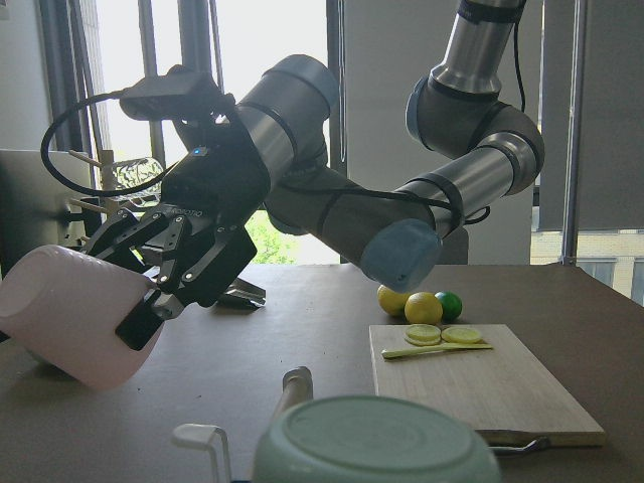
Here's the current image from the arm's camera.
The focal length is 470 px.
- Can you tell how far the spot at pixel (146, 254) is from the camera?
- I'd say 33.1 cm.
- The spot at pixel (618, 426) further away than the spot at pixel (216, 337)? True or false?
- False
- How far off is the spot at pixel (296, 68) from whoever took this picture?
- Maybe 41.9 cm.
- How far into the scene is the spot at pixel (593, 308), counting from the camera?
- I'd say 92.9 cm.
